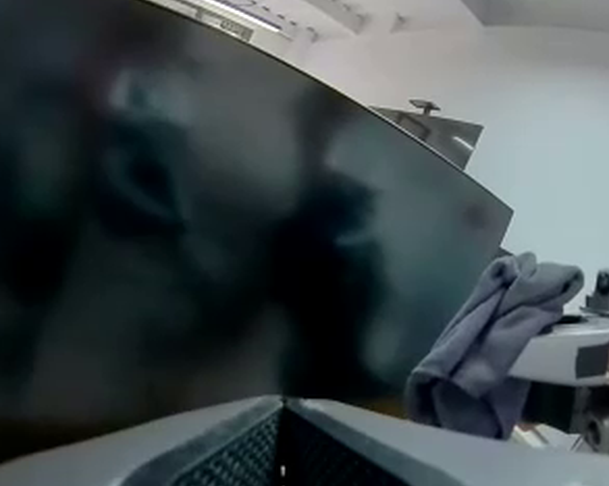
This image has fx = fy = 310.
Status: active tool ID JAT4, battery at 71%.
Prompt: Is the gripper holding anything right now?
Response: No, nothing visible.

Prompt: How do the point at (x=107, y=318) and the point at (x=491, y=129) compare, which is closer to the camera?
Response: The point at (x=107, y=318).

Prompt: Estimate the distance between the camera and the cloth at (x=489, y=335). No need to be exact.
Response: 17 cm.

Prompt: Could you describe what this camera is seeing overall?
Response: A large, dark, glossy panel with blurry reflections fills most of the view, tilted at an angle. To the right, a grey piece of fabric is draped over a light-coloured piece of equipment, with a pale wall and another dark screen-like panel behind. Two grey gripper parts with dark textured inner faces show along the bottom edge.

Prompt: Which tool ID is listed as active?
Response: The active tool ID is JAT4.

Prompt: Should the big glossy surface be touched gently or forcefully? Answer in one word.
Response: Gently

Prompt: Tell me which of the point at (x=427, y=5) and the point at (x=514, y=15) sits nearer to the lens.
Response: The point at (x=514, y=15).

